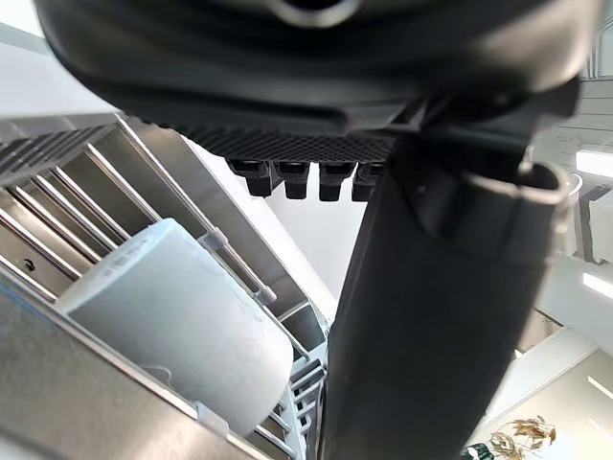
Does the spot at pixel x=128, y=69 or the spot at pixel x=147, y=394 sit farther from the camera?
the spot at pixel x=147, y=394
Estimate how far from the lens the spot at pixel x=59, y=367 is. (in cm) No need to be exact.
7 cm
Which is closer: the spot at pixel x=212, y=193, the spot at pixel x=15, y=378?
the spot at pixel x=15, y=378
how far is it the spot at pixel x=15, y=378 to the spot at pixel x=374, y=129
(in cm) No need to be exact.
10 cm
